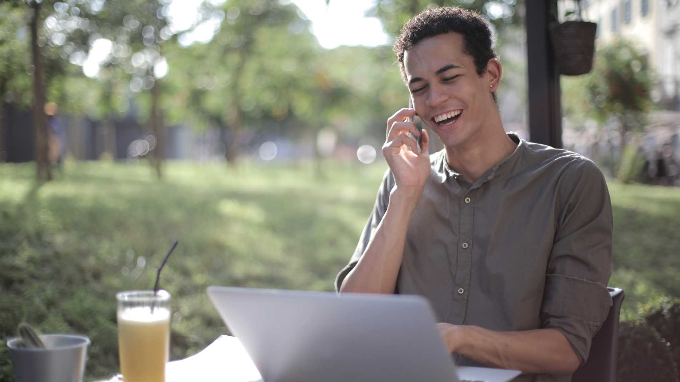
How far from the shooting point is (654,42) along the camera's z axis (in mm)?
3695

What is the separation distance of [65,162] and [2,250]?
200 centimetres

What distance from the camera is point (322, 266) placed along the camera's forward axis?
20.0 feet

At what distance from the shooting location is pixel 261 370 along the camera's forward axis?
118cm

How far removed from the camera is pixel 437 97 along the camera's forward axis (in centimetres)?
178

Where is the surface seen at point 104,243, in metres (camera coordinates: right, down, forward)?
(-1.77, 0.39, 4.67)

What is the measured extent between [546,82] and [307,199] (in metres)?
6.49

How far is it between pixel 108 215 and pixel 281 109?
6827 mm

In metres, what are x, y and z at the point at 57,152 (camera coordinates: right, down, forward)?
(-2.32, -0.31, 5.11)

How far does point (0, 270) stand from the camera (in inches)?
139

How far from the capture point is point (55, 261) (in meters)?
4.02

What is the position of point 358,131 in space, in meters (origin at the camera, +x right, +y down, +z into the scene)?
(0.99, -3.24, 33.56)

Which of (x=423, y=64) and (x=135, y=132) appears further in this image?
(x=135, y=132)

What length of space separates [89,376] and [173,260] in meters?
1.65

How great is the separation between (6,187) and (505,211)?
361cm

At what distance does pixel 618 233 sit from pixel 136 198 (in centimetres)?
442

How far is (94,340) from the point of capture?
3.63 meters

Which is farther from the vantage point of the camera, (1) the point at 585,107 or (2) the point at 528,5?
(1) the point at 585,107

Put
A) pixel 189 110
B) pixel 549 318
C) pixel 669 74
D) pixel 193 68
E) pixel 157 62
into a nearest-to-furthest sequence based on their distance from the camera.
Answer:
1. pixel 549 318
2. pixel 669 74
3. pixel 157 62
4. pixel 193 68
5. pixel 189 110

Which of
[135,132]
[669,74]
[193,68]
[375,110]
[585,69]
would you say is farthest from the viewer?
[135,132]

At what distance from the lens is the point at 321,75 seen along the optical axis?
37.4 ft

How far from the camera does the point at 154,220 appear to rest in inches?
223
